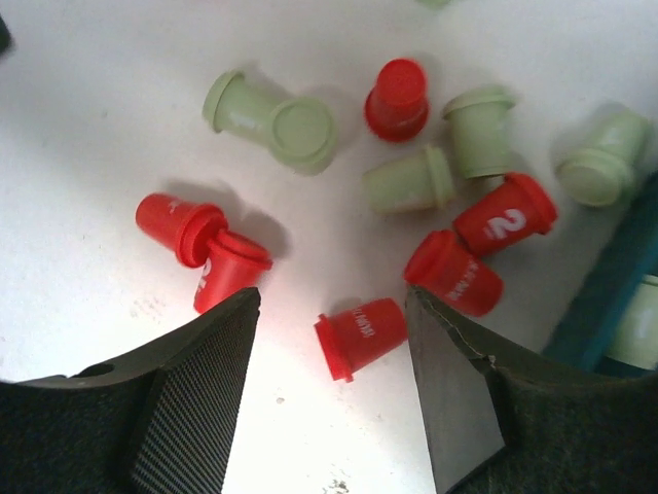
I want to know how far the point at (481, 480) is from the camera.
7.9 centimeters.
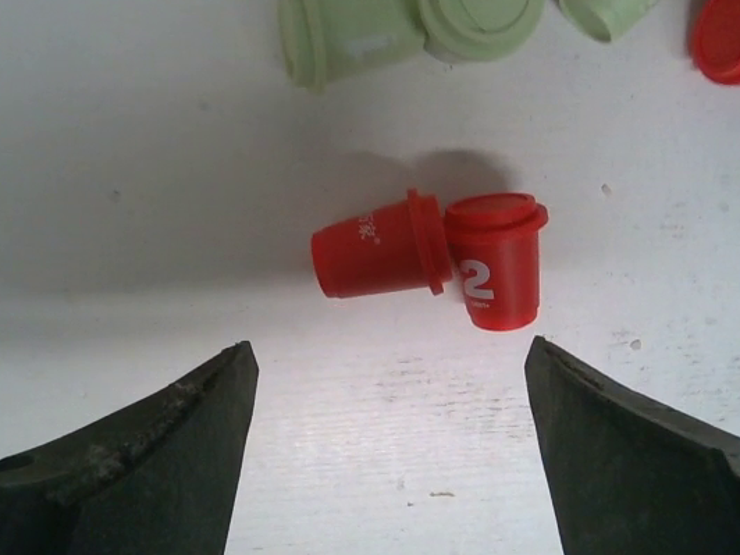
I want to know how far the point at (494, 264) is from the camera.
17.7 centimeters.
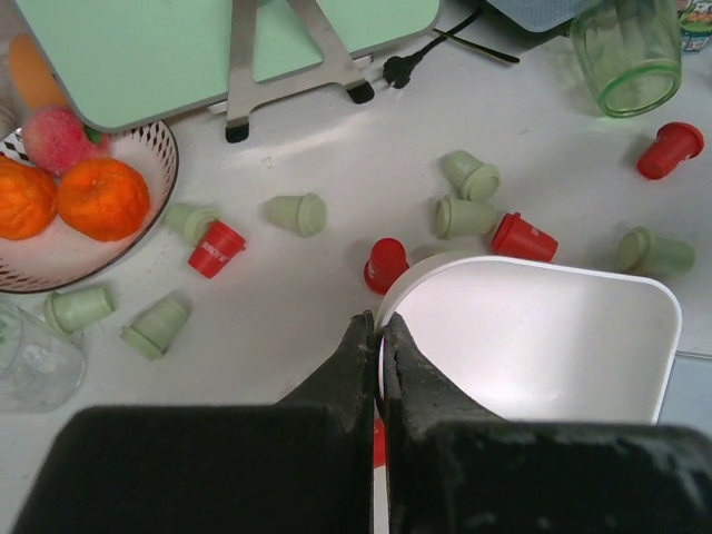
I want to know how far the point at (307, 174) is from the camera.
40.5 centimeters.
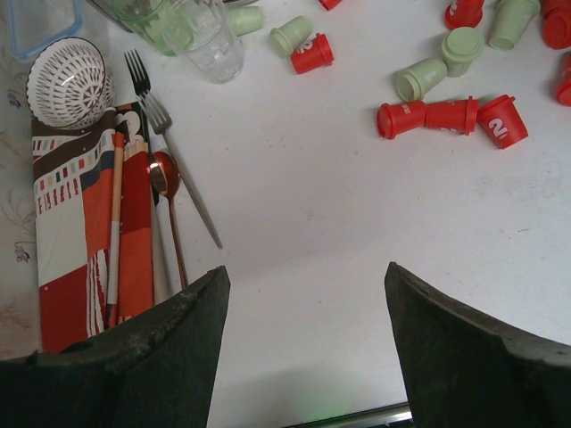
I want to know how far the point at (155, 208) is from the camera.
41.6 centimeters.
